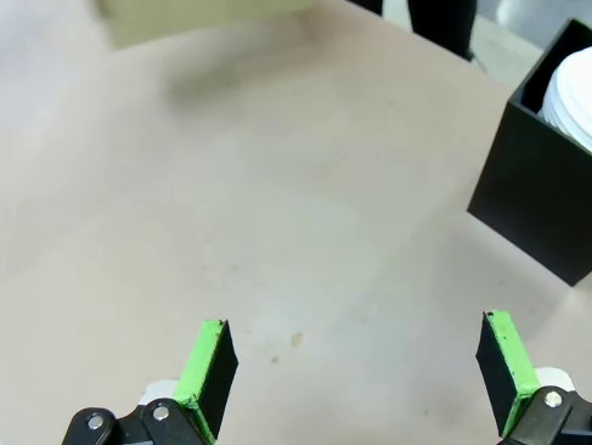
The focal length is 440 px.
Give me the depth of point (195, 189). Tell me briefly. I'd estimate 40 cm.
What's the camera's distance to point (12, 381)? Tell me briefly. Roughly 35 cm from the viewpoint.
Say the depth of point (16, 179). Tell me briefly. 45 cm or so.
